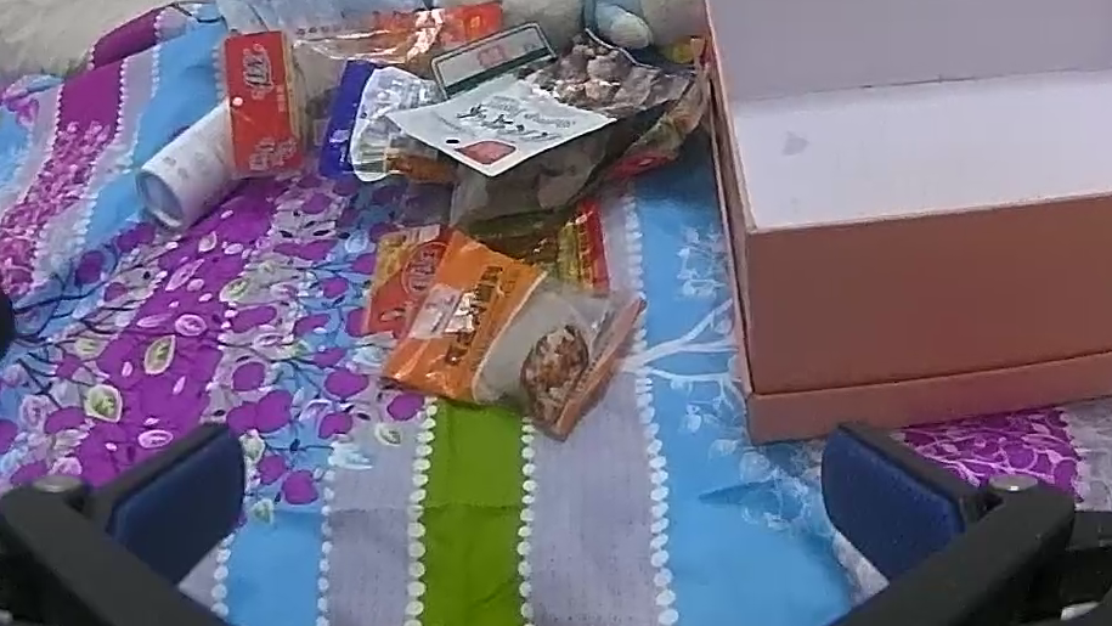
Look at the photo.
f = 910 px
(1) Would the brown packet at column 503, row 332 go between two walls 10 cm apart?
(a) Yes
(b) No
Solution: (a)
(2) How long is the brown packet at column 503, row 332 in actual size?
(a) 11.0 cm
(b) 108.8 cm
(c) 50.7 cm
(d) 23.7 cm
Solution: (a)
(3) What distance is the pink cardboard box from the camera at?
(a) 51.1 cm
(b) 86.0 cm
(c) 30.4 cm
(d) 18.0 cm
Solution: (a)
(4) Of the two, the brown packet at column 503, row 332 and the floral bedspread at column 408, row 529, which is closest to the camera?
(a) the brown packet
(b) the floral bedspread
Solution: (b)
